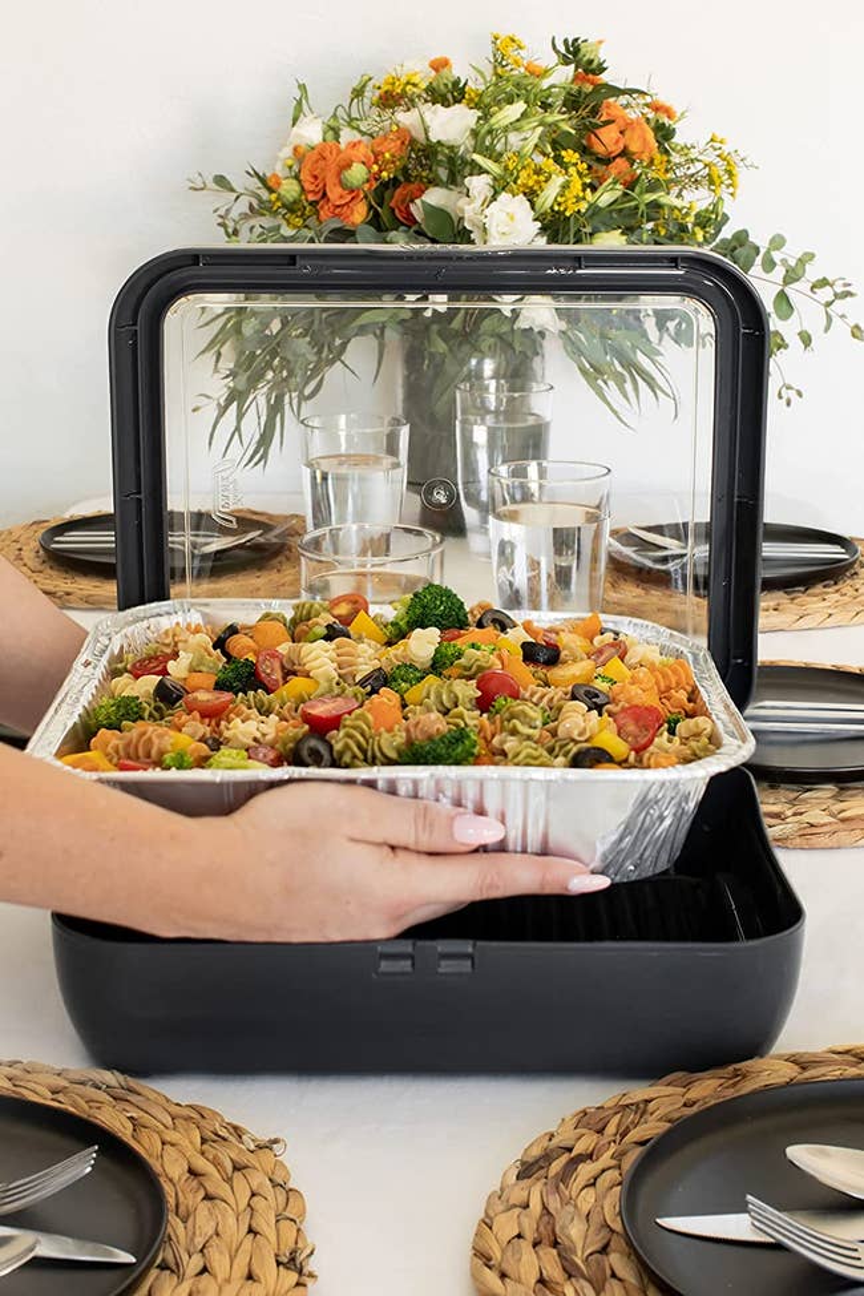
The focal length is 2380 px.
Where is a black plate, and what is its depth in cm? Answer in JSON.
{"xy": [770, 565], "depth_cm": 182.5}
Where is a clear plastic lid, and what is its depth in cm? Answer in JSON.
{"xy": [447, 430], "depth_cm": 145.9}
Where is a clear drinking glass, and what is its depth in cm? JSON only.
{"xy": [496, 440], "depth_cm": 145.9}
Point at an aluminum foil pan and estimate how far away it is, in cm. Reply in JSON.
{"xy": [512, 796], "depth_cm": 113.7}
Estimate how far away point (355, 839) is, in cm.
111.1
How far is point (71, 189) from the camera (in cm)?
245.1
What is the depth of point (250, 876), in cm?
109.6
